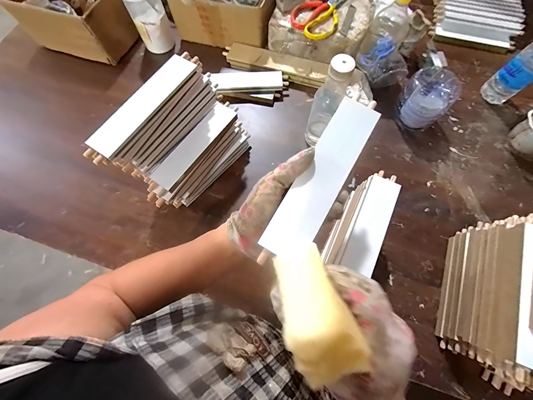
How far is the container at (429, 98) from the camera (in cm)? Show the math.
Endpoints: (451, 71), (401, 124)
Actual span ≈ 16.5 cm
Span in the image = √((451 − 401)² + (124 − 71)²) = 73 px
Focal length ≈ 240 px
Depth = focal length × actual span / span in the image = 240 × 16.5 / 73 = 54.2 cm
